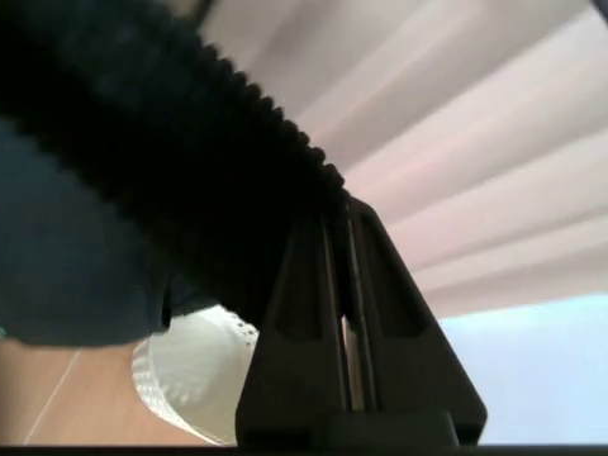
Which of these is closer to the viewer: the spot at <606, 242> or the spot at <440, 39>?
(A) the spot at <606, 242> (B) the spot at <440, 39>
B
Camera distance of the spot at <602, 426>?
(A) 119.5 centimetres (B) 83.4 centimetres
B
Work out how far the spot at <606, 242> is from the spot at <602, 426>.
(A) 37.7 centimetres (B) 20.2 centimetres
A
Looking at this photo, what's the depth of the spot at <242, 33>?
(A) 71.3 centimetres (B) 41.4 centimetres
A
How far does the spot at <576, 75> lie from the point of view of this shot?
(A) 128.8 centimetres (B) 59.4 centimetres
B
